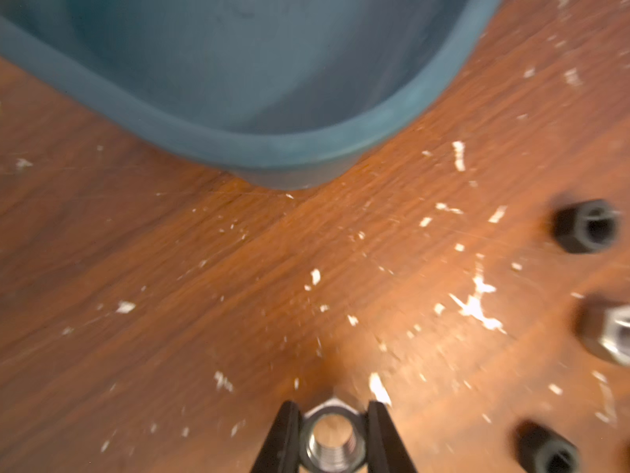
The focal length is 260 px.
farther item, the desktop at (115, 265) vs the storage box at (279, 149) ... the desktop
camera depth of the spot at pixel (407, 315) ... 11.7 centimeters
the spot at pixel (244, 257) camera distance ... 11.7 centimeters
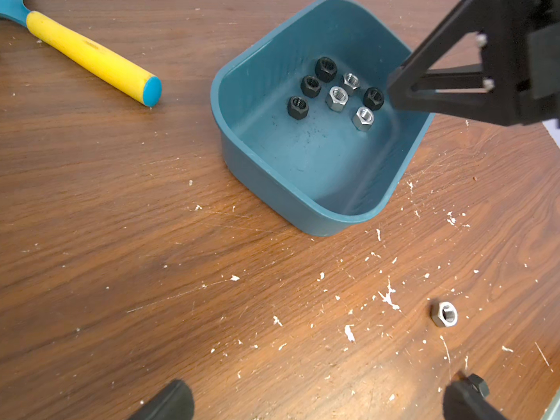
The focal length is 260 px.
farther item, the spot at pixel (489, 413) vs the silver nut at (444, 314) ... the silver nut at (444, 314)
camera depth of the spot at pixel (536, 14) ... 10.7 centimeters
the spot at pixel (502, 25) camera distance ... 11.6 centimeters
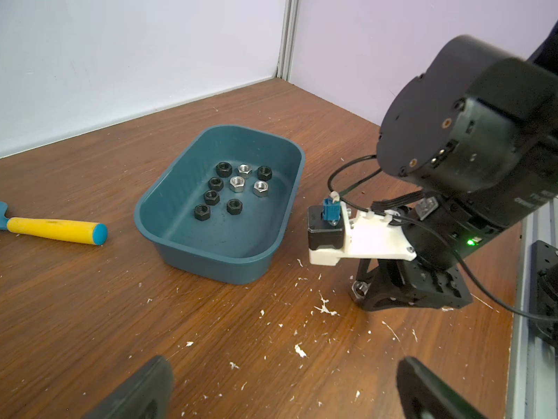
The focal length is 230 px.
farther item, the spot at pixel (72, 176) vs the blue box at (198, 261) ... the spot at pixel (72, 176)
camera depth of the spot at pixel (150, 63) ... 51.5 centimeters
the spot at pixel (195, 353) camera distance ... 22.5 centimeters
